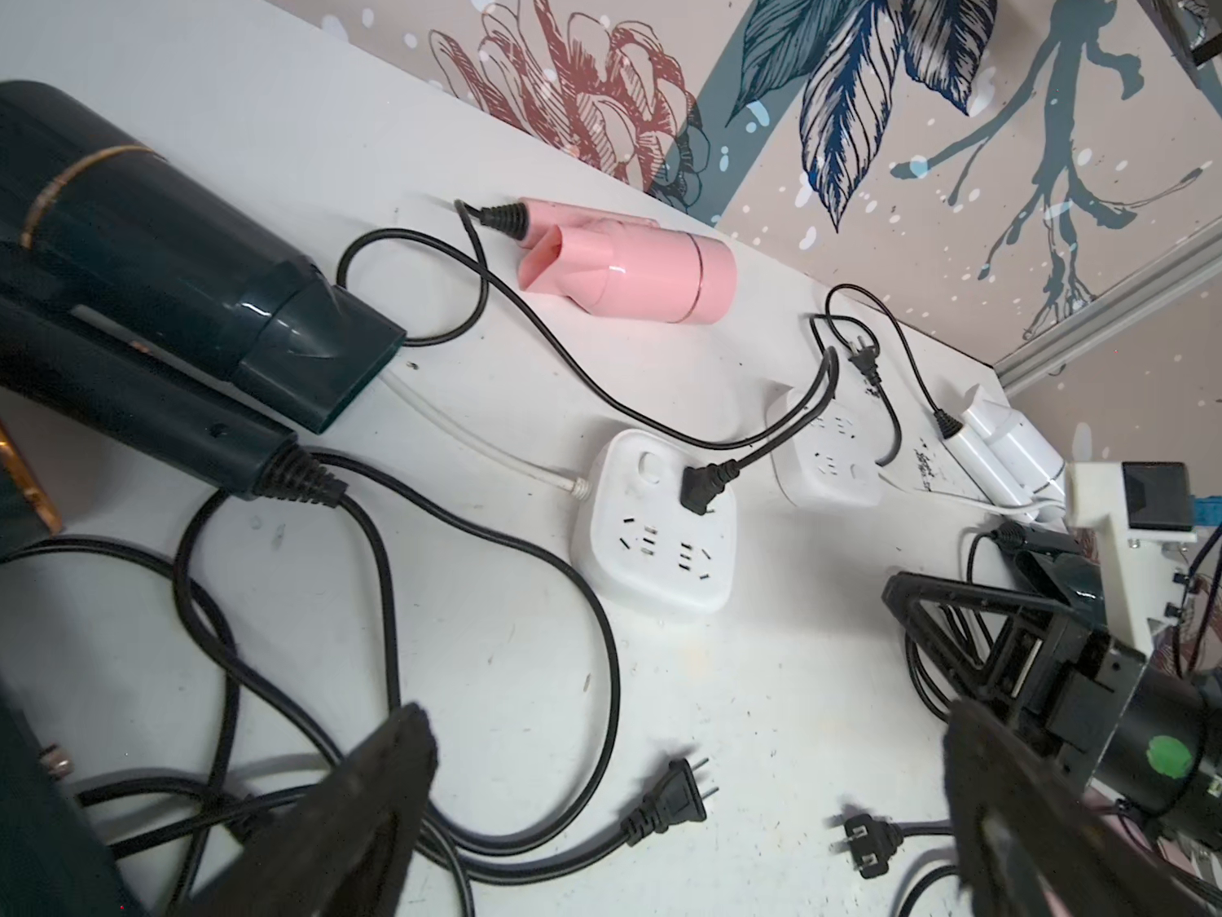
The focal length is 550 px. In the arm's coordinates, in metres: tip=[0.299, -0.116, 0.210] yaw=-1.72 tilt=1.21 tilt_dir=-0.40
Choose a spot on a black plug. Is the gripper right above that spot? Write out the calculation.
Black plug: pixel (706, 480)
Going straight down, the gripper lands at: (419, 817)
Error right in the picture ≈ 0.110 m
Error up in the picture ≈ 0.161 m
Picture right, in the arm's axes = (cos(yaw), sin(yaw)) = (cos(-1.72), sin(-1.72)) = (-0.149, -0.989)
Picture up, in the arm's axes = (-sin(yaw), cos(yaw)) = (0.989, -0.149)
Move = error right · picture right + error up · picture up = 0.110 · (-0.149, -0.989) + 0.161 · (0.989, -0.149) = (0.143, -0.133) m
Target = tip + move = (0.299, -0.116) + (0.143, -0.133) = (0.442, -0.249) m
Distance to move = √(0.143² + (-0.133)²) = 0.195 m
Lined up (within 0.02 m)? 0.195 ≥ 0.02, so no
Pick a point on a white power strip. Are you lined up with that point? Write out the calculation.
White power strip: pixel (652, 555)
Going straight down, the gripper lands at: (419, 817)
Error right in the picture ≈ 0.086 m
Error up in the picture ≈ 0.116 m
Picture right, in the arm's axes = (cos(yaw), sin(yaw)) = (cos(-1.72), sin(-1.72)) = (-0.149, -0.989)
Picture up, in the arm's axes = (-sin(yaw), cos(yaw)) = (0.989, -0.149)
Move = error right · picture right + error up · picture up = 0.086 · (-0.149, -0.989) + 0.116 · (0.989, -0.149) = (0.102, -0.102) m
Target = tip + move = (0.299, -0.116) + (0.102, -0.102) = (0.401, -0.218) m
Distance to move = √(0.102² + (-0.102)²) = 0.144 m
Lined up (within 0.02 m)? 0.144 ≥ 0.02, so no
